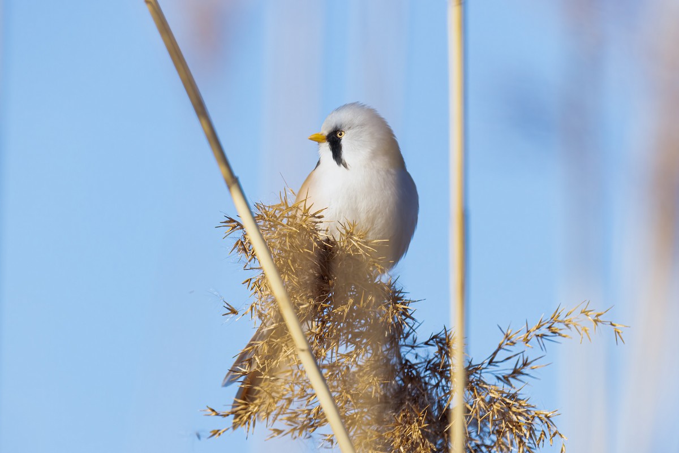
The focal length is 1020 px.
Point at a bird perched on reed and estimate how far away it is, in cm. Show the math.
Position in the image: (351, 198)
Edges: (251, 399), (387, 125)
Size in pixels = sqrt((387 - 251)^2 + (399 - 125)^2) = 306 px
Real size ≈ 13.0 cm
Distance from the camera = focal length * real size / size in pixels = 1020 * 13.0 / 306 = 43.3 cm
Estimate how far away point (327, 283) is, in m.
0.329
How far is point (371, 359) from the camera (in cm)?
31.3
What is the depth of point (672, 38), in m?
0.272
